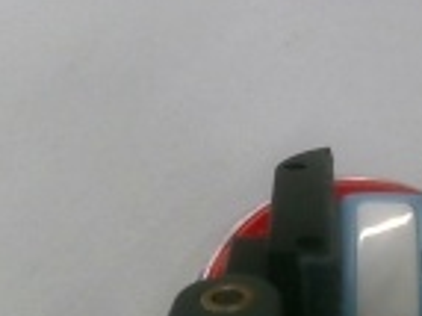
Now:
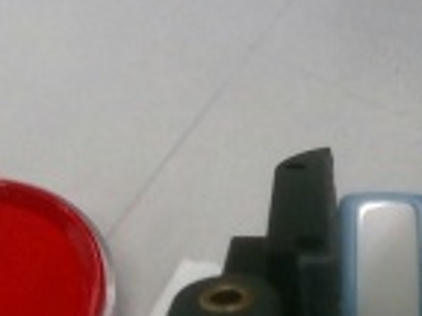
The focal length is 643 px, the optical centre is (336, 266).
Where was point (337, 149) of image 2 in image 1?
out of view
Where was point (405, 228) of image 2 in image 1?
moved
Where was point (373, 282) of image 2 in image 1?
moved
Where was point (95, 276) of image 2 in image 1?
out of view
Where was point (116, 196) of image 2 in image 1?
out of view
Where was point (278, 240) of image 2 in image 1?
on the gripper
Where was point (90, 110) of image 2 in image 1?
out of view
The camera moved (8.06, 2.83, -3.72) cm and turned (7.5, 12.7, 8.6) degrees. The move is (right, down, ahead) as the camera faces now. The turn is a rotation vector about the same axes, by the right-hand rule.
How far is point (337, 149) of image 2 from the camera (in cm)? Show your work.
Same point in image 1: out of view, so can't triangulate
Depth by eye ≈ 24.8 cm
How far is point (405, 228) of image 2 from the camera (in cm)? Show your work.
Same point in image 1: it moved, so can't triangulate
Depth by eye ≈ 10.3 cm
